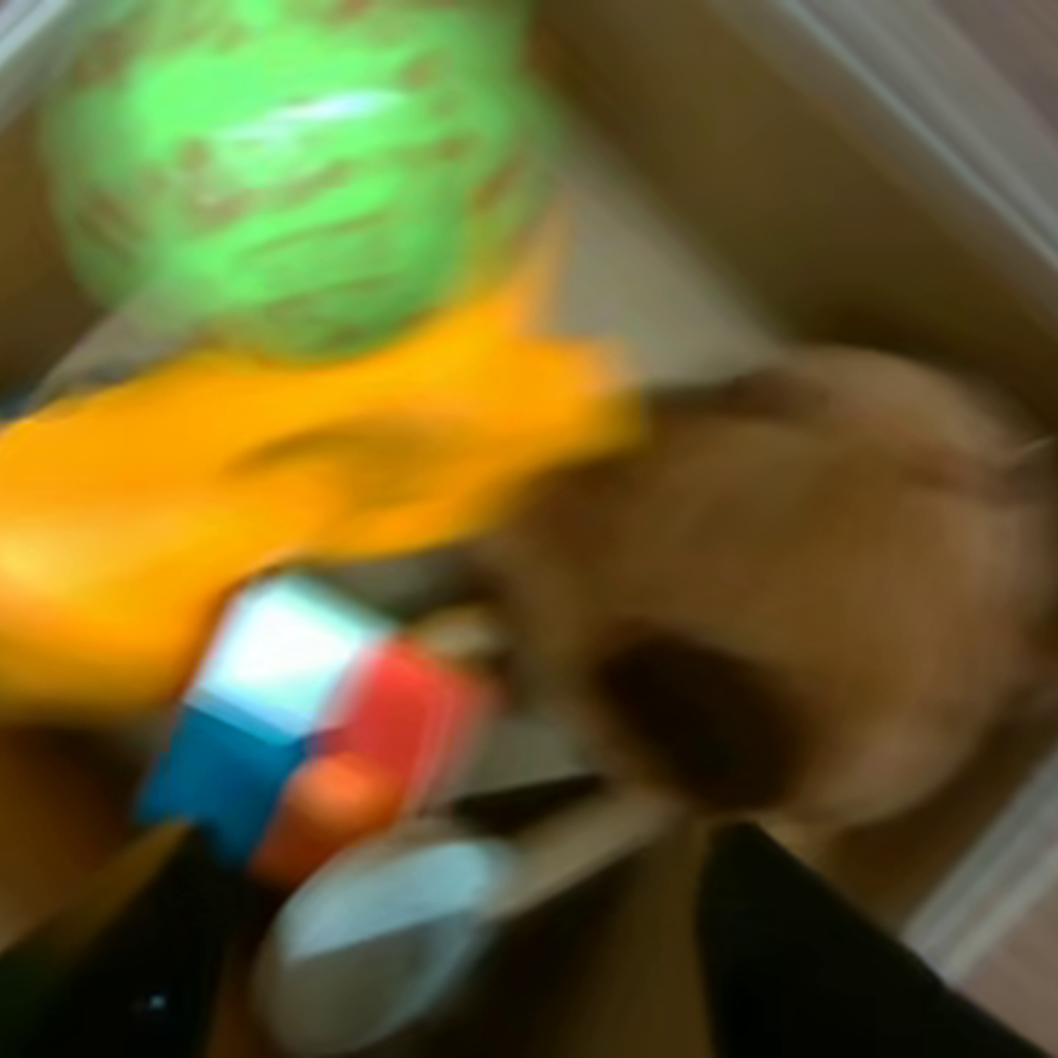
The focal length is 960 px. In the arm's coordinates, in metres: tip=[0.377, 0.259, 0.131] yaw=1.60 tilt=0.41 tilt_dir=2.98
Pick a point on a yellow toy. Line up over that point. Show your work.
Yellow toy: at (95, 512)
Going straight down, the gripper lands at: (408, 699)
Gap right in the picture ~ -0.055 m
Gap up in the picture ~ 0.035 m
Picture right, in the arm's axes = (cos(yaw), sin(yaw)) = (cos(1.60), sin(1.60)) = (-0.029, 1.000)
Picture up, in the arm's axes = (-sin(yaw), cos(yaw)) = (-1.000, -0.029)
Move = gap right * picture right + gap up * picture up = -0.055 * (-0.029, 1.000) + 0.035 * (-1.000, -0.029) = (-0.033, -0.056) m
Goal = tip + move = (0.377, 0.259) + (-0.033, -0.056) = (0.344, 0.203) m
Length of the move = sqrt((-0.033)**2 + (-0.056)**2) = 0.065 m
Lined up already (within 0.02 m)? 0.065 >= 0.02, so no
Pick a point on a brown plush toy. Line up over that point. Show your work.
Brown plush toy: at (783, 583)
Going straight down, the gripper lands at: (408, 699)
Gap right in the picture ~ 0.050 m
Gap up in the picture ~ 0.026 m
Picture right, in the arm's axes = (cos(yaw), sin(yaw)) = (cos(1.60), sin(1.60)) = (-0.029, 1.000)
Picture up, in the arm's axes = (-sin(yaw), cos(yaw)) = (-1.000, -0.029)
Move = gap right * picture right + gap up * picture up = 0.050 * (-0.029, 1.000) + 0.026 * (-1.000, -0.029) = (-0.027, 0.049) m
Goal = tip + move = (0.377, 0.259) + (-0.027, 0.049) = (0.350, 0.308) m
Length of the move = sqrt((-0.027)**2 + 0.049**2) = 0.056 m
Lined up already (within 0.02 m)? 0.056 >= 0.02, so no
